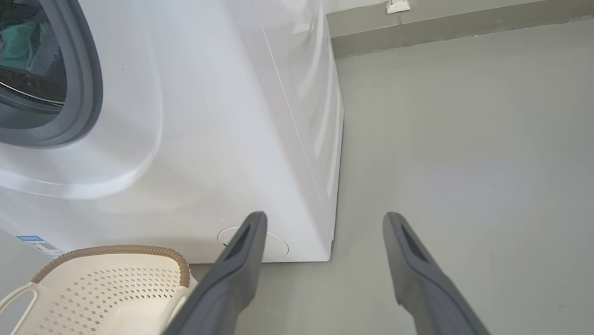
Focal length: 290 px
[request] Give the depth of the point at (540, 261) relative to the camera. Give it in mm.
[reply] 351
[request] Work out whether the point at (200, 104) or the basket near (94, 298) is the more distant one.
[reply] basket near (94, 298)
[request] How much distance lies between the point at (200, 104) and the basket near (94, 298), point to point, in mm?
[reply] 425
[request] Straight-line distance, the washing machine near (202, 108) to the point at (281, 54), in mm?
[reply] 90
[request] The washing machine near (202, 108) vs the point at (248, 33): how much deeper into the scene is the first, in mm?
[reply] 36
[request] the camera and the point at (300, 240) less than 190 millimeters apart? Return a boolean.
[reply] false
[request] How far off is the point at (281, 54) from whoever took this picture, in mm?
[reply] 277
